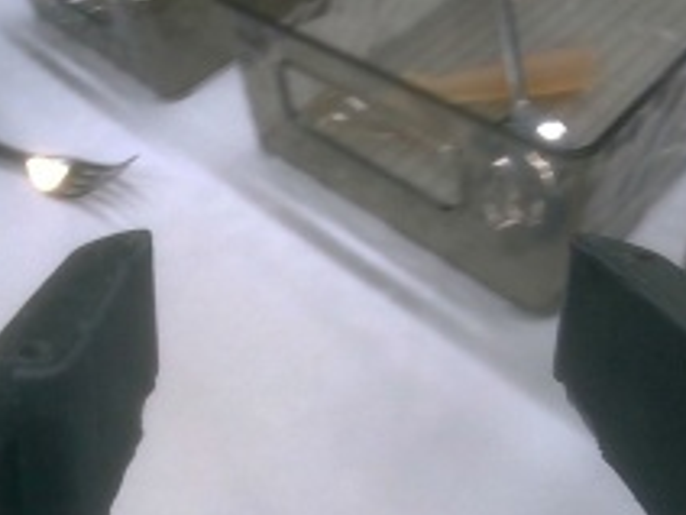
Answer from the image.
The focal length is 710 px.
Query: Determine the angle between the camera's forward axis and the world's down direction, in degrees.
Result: Roughly 39°.
